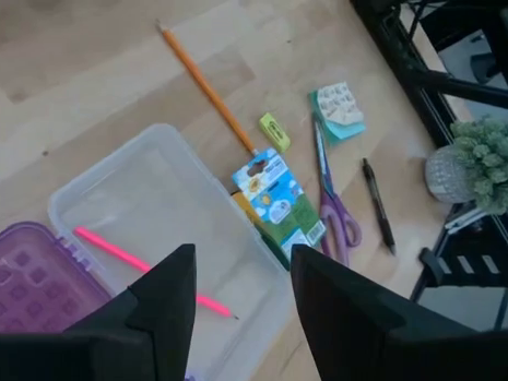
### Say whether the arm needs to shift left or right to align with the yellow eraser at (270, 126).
right

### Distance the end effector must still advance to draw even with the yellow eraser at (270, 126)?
~32 cm

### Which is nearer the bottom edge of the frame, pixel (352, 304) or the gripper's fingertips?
pixel (352, 304)

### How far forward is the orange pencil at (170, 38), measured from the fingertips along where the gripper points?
~31 cm

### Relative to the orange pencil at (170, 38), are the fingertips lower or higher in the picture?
lower

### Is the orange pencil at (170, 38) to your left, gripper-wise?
yes

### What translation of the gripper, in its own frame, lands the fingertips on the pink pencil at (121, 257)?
left 9 cm, then down 9 cm, then forward 17 cm

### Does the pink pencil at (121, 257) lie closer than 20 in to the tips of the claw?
yes

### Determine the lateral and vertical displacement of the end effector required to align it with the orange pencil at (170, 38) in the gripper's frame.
left 6 cm, then up 9 cm

